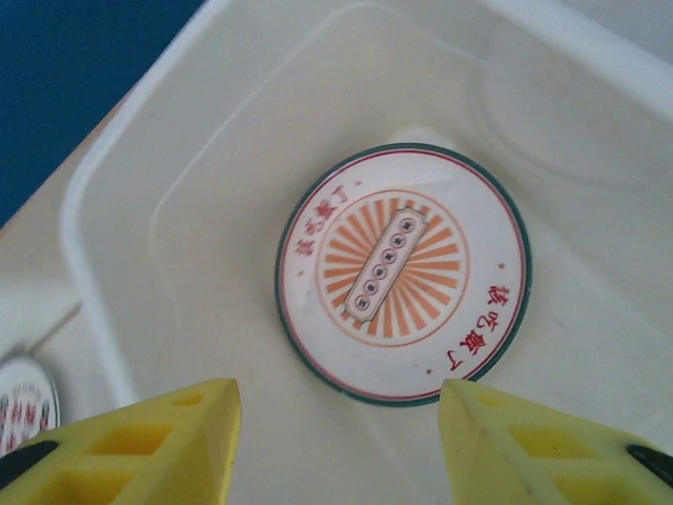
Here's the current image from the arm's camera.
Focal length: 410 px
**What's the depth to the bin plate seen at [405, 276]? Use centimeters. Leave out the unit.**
30.7

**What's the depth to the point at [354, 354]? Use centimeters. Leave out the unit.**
30.9

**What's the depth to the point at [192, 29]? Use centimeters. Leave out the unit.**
19.5

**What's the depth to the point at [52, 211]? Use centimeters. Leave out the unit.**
37.1

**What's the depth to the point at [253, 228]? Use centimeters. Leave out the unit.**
31.8

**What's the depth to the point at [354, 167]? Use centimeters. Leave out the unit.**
32.7

